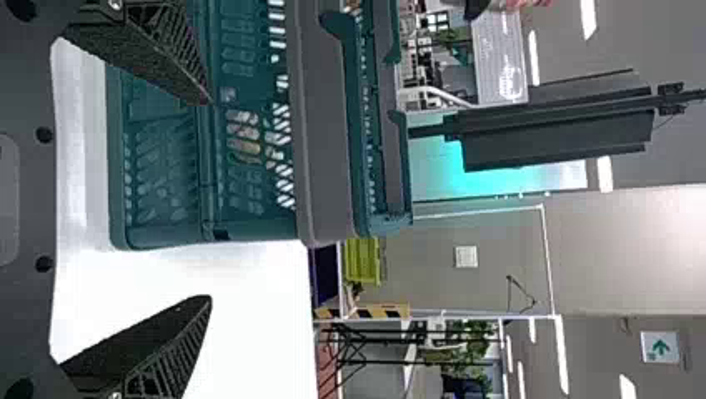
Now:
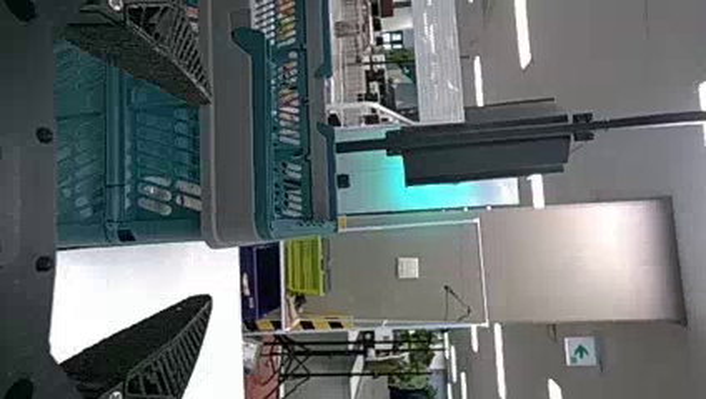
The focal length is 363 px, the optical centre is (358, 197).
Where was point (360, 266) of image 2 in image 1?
[416, 256]
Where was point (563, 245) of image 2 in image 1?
[641, 231]
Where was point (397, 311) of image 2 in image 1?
[456, 301]
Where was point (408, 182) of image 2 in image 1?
[468, 167]
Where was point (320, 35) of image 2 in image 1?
[388, 18]
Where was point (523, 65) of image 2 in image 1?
[587, 35]
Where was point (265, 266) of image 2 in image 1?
[323, 256]
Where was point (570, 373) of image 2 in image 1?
[647, 370]
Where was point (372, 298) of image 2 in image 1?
[429, 287]
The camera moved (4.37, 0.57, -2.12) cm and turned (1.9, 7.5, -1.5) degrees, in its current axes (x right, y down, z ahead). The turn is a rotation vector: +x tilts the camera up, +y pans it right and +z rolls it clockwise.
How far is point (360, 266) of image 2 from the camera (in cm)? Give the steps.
In image 1: (416, 256)
Lens distortion: small
Without the rotation = (416, 256) rotated by (-1.9, -7.5, 1.5) degrees = (366, 269)
Parallax in x = 366 - 360 = 6 px, too small to triangulate
Depth: about 231.0 cm
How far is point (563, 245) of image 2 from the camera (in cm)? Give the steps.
In image 1: (641, 231)
Lens distortion: small
Without the rotation = (641, 231) rotated by (-1.9, -7.5, 1.5) degrees = (571, 246)
Parallax in x = 571 - 563 = 8 px, too small to triangulate
Depth: about 214.3 cm
